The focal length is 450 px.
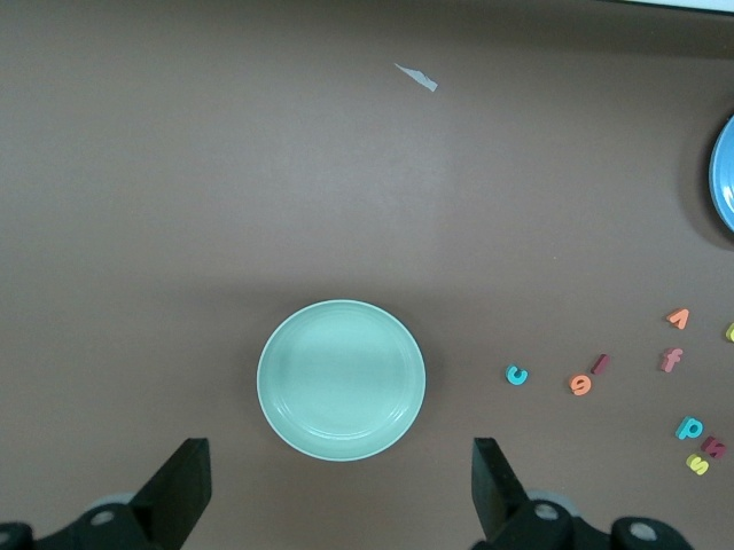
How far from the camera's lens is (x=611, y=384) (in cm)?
56.3

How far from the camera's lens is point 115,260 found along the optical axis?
0.52 m

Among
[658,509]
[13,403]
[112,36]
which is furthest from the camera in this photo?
[658,509]

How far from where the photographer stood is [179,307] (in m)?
0.53

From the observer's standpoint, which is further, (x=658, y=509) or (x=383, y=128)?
(x=658, y=509)

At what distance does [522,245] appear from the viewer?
536 mm

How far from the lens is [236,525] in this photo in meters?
0.56

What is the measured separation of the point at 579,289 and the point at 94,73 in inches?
24.24

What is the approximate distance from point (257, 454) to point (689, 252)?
1.948 ft

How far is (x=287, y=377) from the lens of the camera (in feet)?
1.76

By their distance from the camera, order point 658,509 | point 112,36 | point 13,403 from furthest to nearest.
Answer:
point 658,509, point 13,403, point 112,36

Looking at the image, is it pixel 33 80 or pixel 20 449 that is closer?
pixel 33 80

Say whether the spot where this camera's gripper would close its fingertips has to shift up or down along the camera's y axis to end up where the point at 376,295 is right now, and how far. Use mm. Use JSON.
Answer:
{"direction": "up", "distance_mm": 44}

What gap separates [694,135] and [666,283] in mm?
180

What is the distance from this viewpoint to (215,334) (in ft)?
1.74

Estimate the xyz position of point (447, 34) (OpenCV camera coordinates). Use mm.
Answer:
(88, -279, 502)

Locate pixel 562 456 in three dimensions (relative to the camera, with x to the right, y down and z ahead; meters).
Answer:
(0.249, 0.229, 0.572)

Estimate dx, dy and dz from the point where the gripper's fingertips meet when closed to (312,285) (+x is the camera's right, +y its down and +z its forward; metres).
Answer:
(-0.059, -0.055, 0.365)

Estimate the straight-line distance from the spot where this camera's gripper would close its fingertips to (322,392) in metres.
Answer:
0.39

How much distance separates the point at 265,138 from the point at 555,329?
418mm

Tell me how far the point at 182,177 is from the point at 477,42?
371 mm

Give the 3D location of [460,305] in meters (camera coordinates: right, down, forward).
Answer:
(0.109, 0.031, 0.541)

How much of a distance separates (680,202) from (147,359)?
674 millimetres

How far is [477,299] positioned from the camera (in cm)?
54.1

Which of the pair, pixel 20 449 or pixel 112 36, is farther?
pixel 20 449

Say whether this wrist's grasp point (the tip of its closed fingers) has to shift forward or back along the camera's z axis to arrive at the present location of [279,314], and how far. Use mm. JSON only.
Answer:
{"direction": "forward", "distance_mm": 368}

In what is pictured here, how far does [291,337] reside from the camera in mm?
530
